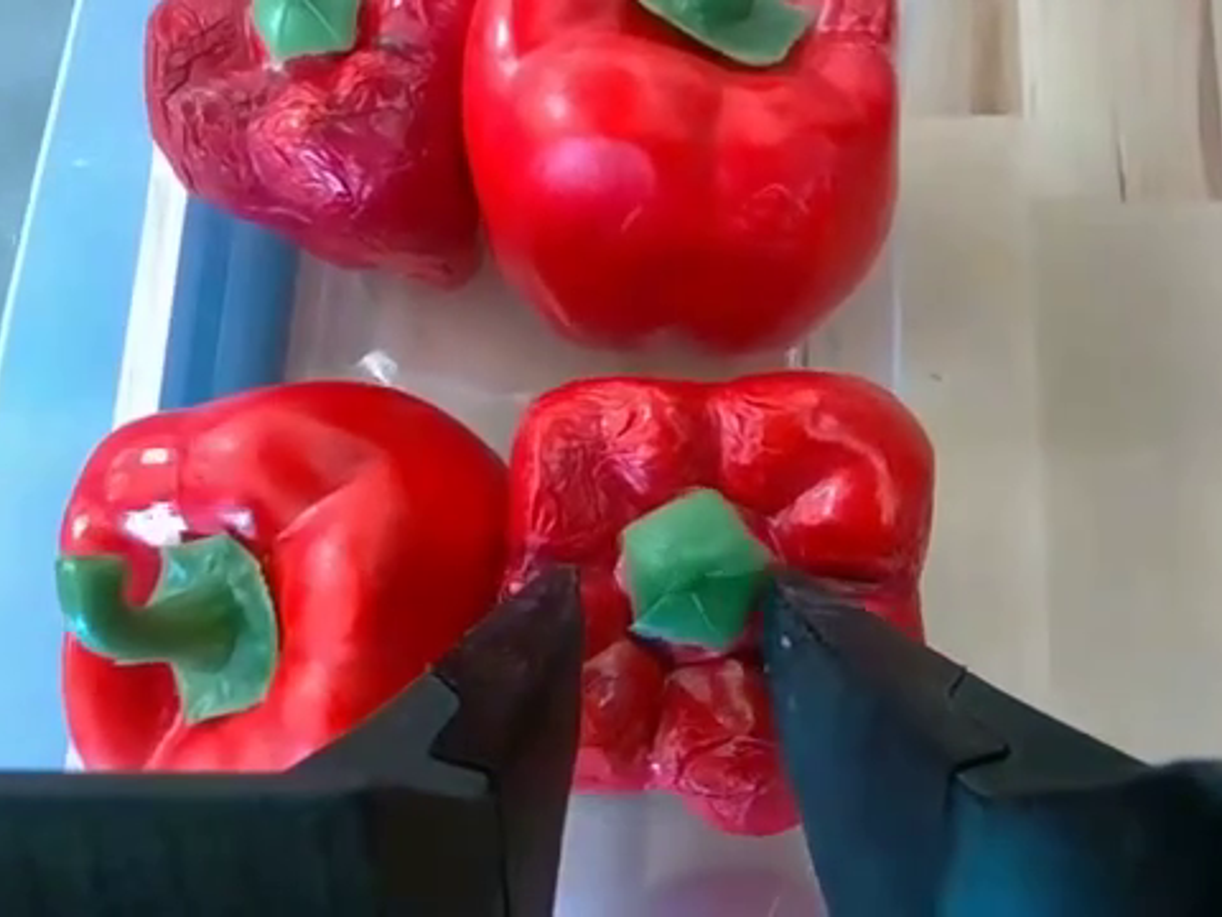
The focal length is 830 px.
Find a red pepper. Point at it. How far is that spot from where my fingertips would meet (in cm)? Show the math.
Where the fingertips would meet: pixel (682, 609), depth ≈ 11.0 cm
Red pepper: pixel (716, 574), depth ≈ 10.3 cm
Forward = object depth − fingertip depth = 10.3 − 11.0 = -0.7 cm
Right of the fingertips ≈ 0.4 cm
Down from the fingertips ≈ -0.5 cm
Distance = √(forward² + right² + down²) = √((-0.7)² + 0.4² + (-0.5)²) = 0.9 cm
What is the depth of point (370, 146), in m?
0.135
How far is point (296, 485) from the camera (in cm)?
11.3
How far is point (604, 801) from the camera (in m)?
0.183
